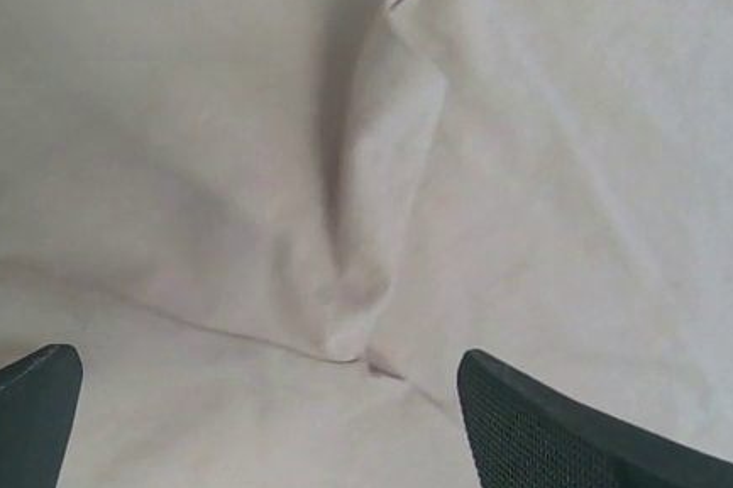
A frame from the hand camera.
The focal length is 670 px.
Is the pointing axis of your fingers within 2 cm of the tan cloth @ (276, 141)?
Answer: yes
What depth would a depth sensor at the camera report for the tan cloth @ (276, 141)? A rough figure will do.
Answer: Roughly 21 cm.
